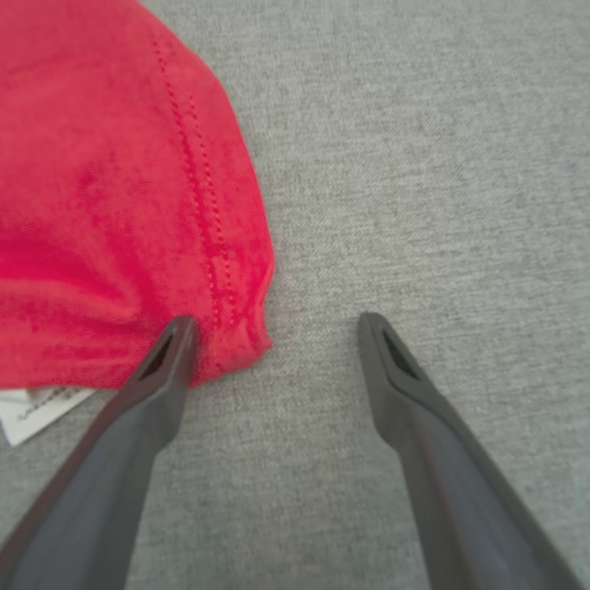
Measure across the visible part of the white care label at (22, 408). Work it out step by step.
Real size ≈ 1.2 cm
Edge pixels: (22, 390), (24, 442)
Apparent size = √((24 - 22)² + (442 - 390)²) = 52 px
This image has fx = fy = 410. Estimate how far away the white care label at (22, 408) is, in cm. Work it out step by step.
Distance from the camera = focal length × real size / apparent size = 410 × 1.2 / 52 = 9.5 cm
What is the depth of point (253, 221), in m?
0.105
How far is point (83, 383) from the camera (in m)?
0.095
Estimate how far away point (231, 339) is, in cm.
9.7
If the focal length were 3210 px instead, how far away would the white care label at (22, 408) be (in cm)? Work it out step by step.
Distance from the camera = focal length × real size / apparent size = 3210 × 1.2 / 52 = 74.1 cm
